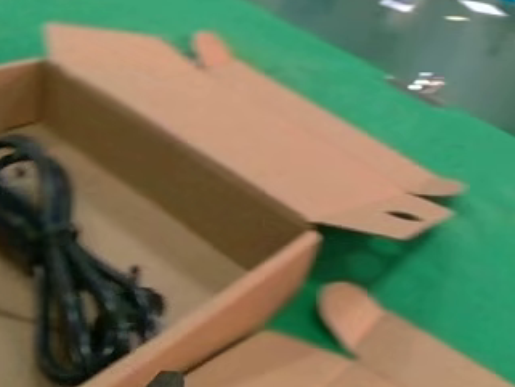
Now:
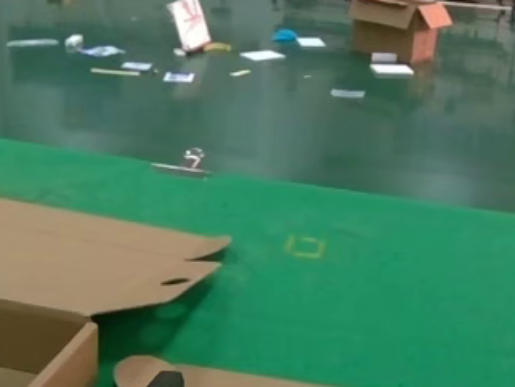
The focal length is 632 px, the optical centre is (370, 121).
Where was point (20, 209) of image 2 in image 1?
[251, 77]
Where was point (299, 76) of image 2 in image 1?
[510, 39]
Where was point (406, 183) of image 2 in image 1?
out of view
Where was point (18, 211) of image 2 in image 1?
[249, 78]
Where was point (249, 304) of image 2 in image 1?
[473, 271]
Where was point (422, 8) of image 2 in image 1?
out of view
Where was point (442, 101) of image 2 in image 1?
out of view
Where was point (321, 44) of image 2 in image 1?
out of view
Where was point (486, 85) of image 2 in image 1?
out of view
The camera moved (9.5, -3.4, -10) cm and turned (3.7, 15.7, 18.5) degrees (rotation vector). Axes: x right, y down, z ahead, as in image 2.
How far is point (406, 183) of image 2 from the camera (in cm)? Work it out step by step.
Match in image 1: out of view, so can't triangulate
Depth by eye ≈ 273.0 cm
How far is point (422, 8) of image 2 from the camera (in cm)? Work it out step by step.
Match in image 1: out of view, so can't triangulate
Depth by eye ≈ 429.7 cm
